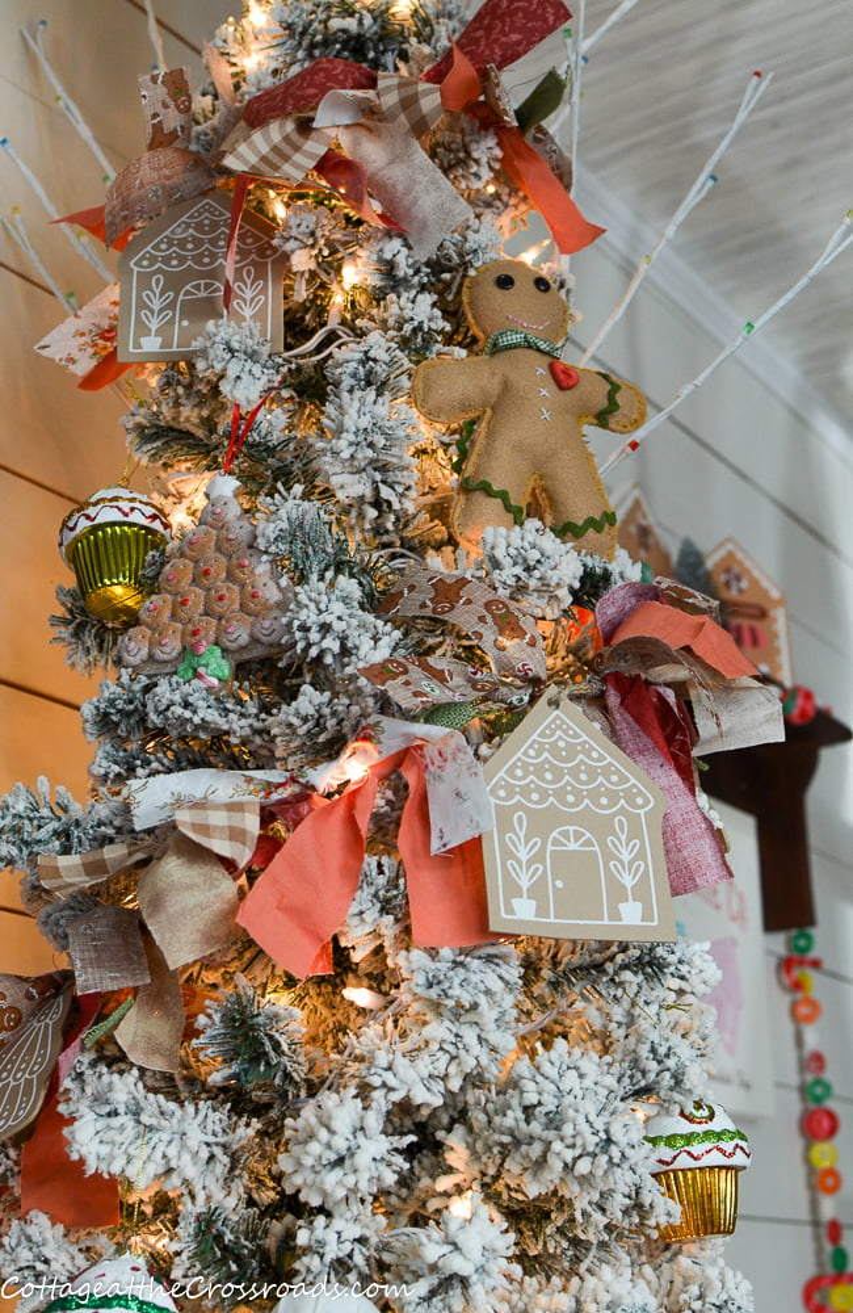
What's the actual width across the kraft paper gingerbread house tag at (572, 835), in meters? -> ~0.109 meters.
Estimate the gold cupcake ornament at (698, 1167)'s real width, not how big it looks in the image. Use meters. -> ~0.058 meters.
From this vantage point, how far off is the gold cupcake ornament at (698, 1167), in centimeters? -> ~115.1 centimeters.
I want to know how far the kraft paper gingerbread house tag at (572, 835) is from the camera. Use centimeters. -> ~111.0 centimeters.
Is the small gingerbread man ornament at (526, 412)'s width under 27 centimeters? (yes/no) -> Yes.
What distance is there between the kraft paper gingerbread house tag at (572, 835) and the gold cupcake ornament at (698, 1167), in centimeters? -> ~22.3 centimeters.
